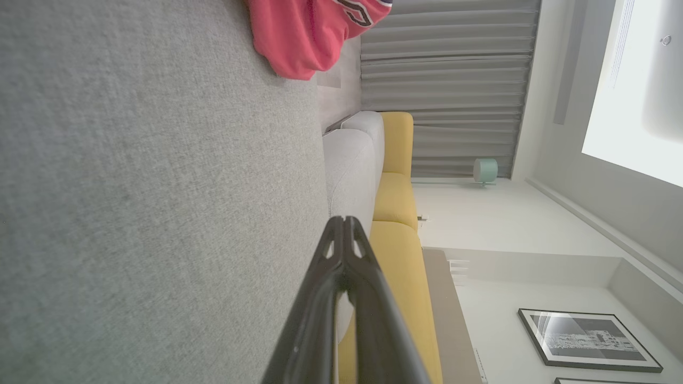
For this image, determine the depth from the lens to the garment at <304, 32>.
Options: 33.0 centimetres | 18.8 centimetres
18.8 centimetres
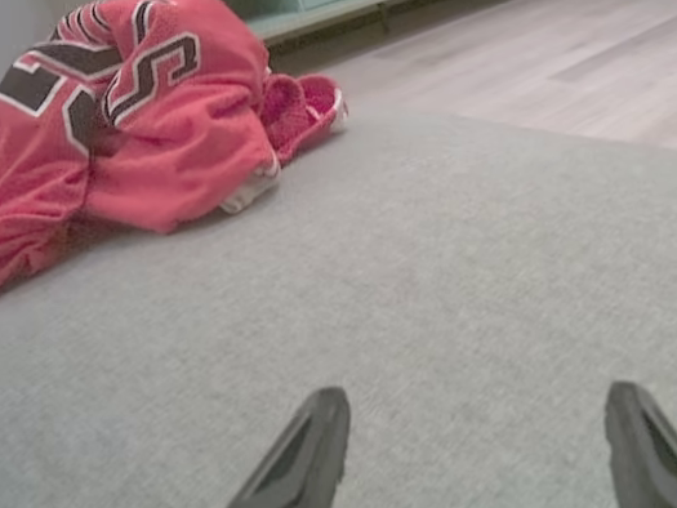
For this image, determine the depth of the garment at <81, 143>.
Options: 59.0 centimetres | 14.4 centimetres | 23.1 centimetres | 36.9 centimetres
36.9 centimetres
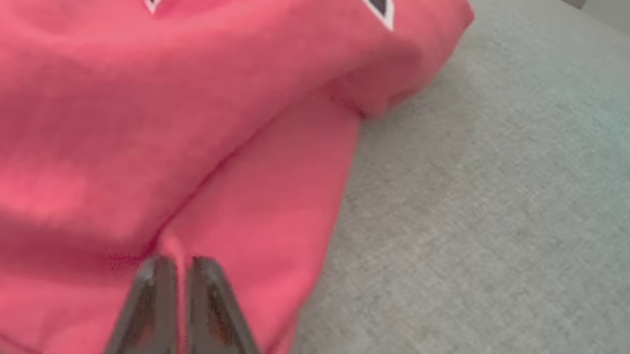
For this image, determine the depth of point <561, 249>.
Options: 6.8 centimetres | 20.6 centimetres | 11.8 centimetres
20.6 centimetres
